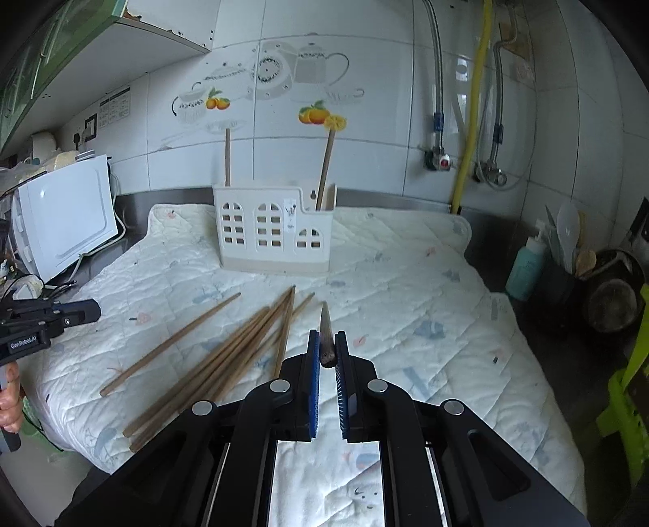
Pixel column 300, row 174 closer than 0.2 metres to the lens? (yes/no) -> No.
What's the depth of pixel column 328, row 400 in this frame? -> 0.210 metres.
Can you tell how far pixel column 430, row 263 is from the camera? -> 0.471 metres.
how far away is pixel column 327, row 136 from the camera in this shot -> 0.461 metres.
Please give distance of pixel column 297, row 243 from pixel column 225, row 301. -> 0.141 metres.
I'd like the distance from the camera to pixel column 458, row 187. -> 0.462 metres.
